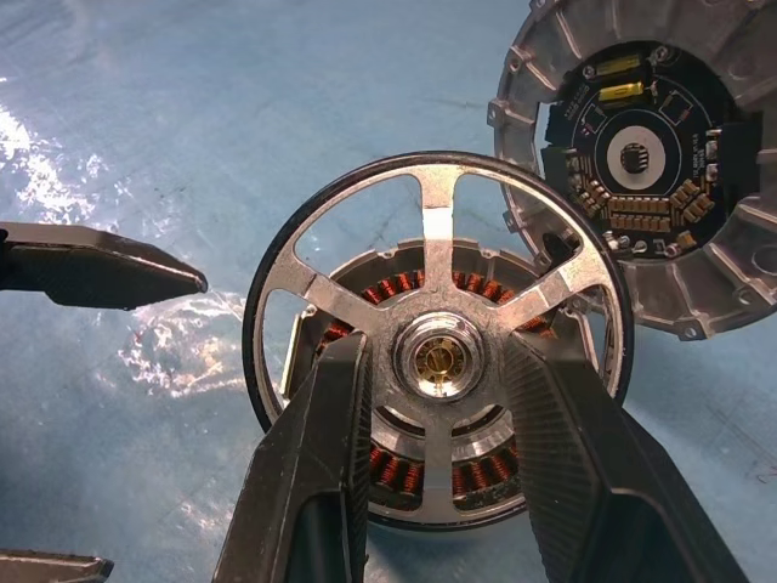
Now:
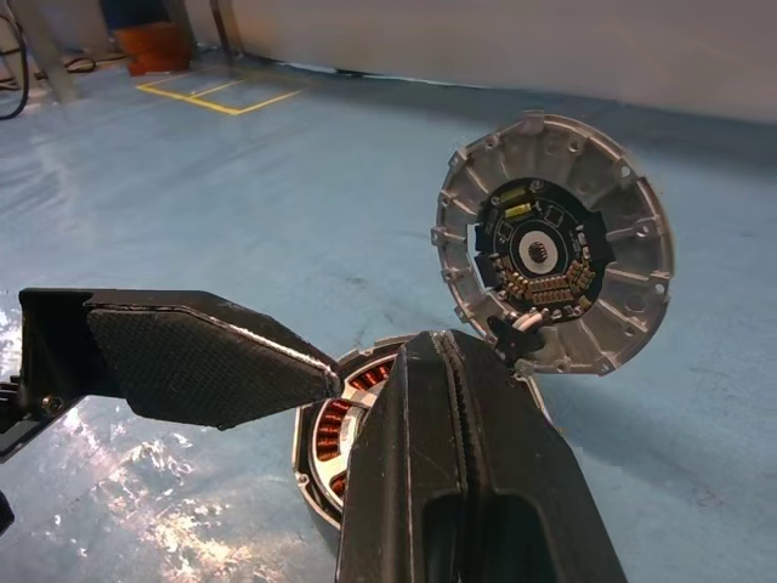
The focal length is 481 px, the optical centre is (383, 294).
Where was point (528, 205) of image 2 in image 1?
[639, 86]
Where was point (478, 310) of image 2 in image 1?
[534, 221]
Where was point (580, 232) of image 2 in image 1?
[712, 140]
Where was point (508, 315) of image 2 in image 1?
[572, 235]
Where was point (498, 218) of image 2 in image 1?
[587, 98]
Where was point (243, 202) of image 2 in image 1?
[261, 44]
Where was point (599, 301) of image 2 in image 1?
[710, 246]
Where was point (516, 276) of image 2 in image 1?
[595, 185]
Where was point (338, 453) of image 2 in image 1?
hidden
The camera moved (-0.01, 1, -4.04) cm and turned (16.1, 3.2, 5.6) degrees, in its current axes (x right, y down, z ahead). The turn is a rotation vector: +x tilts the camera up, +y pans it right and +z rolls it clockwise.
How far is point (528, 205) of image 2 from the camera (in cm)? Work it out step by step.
Same point in image 1: (639, 86)
Lens distortion: small
Corrected for the turn = (639, 86) rotated by (-16.1, -3.2, -5.6) degrees = (574, 216)
Disparity in x = 574 - 528 = 46 px
Pixels from centre = 574 - 383 = 191 px
Depth = (focal length × move right - pixels from centre × move ahead) / disparity = (481 × (-0.01) - 191 × (-4.04)) / 46 = (-4.81 - (-771.64)) / 46 = 766.83 / 46 = 16.7 cm
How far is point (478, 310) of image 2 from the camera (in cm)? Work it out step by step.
Same point in image 1: (534, 221)
Lens distortion: small
Corrected for the turn = (534, 221) rotated by (-16.1, -3.2, -5.6) degrees = (503, 344)
Disparity in y = 344 - 310 = 34 px
Pixels from centre = 344 - 294 = 50 px
Depth = (focal length × move down - pixels from centre × move ahead) / disparity = (481 × 1 - 50 × (-4.04)) / 34 = (481 - (-202)) / 34 = 683 / 34 = 20.1 cm
